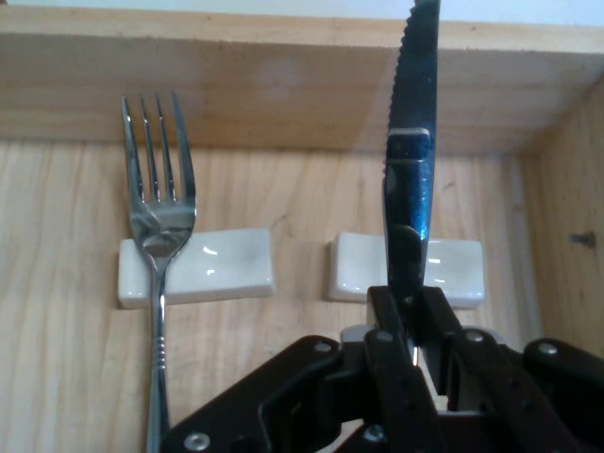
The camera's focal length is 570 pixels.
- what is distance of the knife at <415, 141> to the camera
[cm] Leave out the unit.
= 16.2
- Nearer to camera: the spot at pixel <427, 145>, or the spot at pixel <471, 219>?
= spot at pixel <427, 145>
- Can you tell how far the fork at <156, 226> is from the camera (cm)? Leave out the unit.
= 27.3
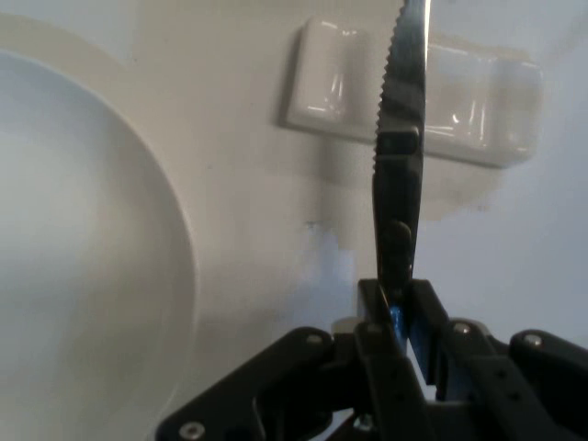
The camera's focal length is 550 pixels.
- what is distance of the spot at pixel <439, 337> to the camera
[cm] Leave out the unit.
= 14.1
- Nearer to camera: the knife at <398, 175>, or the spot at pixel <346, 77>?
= knife at <398, 175>
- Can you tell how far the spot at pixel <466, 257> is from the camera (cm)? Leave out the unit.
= 25.3
